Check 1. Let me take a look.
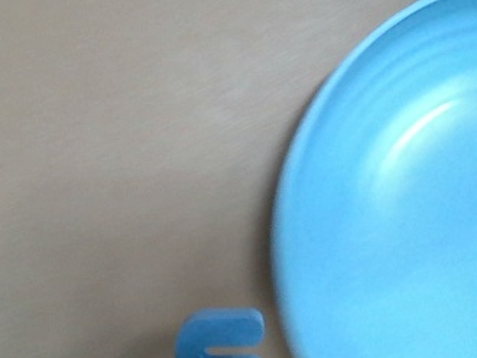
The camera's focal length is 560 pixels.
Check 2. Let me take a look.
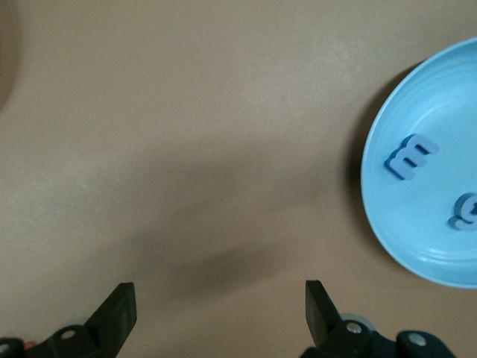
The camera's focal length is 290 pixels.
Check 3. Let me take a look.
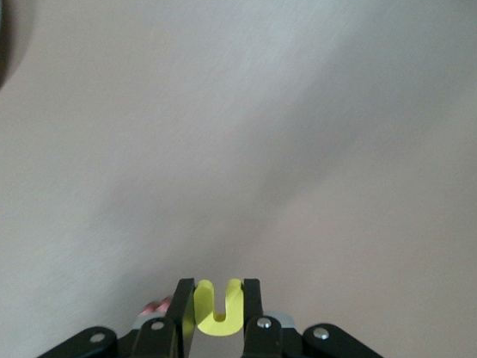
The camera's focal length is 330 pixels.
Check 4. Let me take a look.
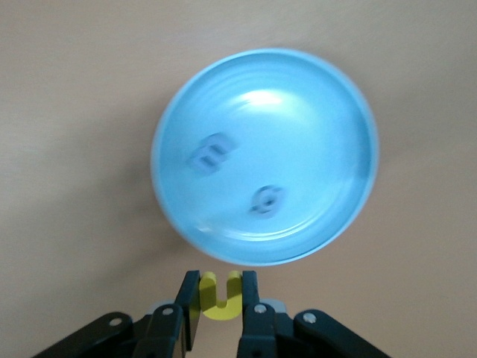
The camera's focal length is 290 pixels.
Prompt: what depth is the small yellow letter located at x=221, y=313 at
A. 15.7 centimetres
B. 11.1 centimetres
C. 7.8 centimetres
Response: A. 15.7 centimetres

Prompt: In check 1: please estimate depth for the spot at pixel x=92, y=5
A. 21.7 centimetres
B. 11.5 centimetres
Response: A. 21.7 centimetres

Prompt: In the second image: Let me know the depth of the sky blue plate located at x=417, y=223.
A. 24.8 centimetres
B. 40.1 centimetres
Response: A. 24.8 centimetres

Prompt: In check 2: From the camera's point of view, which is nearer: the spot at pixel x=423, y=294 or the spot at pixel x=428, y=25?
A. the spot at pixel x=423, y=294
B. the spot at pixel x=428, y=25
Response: B. the spot at pixel x=428, y=25

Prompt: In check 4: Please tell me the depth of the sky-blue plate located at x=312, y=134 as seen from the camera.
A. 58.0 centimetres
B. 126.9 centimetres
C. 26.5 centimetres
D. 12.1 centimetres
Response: C. 26.5 centimetres

